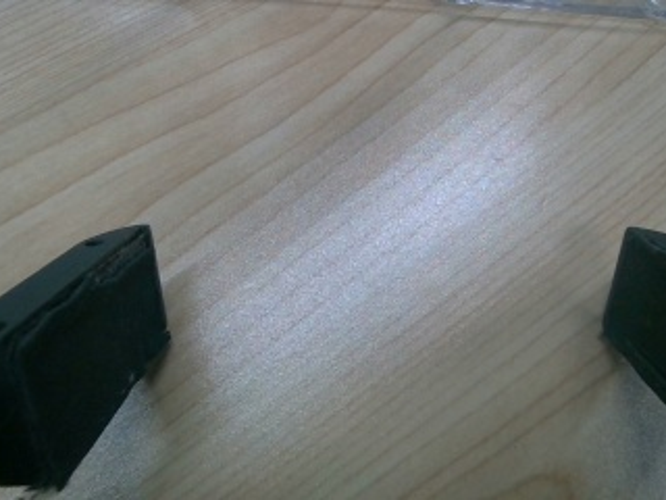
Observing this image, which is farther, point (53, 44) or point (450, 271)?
point (53, 44)

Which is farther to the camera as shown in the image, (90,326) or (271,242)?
(271,242)

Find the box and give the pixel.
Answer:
(602, 7)

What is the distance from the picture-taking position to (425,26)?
0.426ft

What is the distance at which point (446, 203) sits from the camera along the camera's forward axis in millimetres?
107

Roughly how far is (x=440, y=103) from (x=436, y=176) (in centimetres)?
2.3

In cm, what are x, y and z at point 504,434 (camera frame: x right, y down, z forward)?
(3.4, 3.6, 8.7)

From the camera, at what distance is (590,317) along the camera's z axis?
0.313ft

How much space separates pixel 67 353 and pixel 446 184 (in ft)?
0.277

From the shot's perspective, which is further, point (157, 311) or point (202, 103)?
point (202, 103)

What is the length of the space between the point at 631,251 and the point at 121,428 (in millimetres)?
101

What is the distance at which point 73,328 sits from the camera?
6.5 centimetres

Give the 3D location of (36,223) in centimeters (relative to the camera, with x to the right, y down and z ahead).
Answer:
(-6.9, -0.6, 10.8)

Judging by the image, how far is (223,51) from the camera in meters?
0.128

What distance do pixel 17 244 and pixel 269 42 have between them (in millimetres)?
82

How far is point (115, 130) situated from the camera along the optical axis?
0.388 ft

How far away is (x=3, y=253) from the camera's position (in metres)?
0.106

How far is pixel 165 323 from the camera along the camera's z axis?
9.6cm
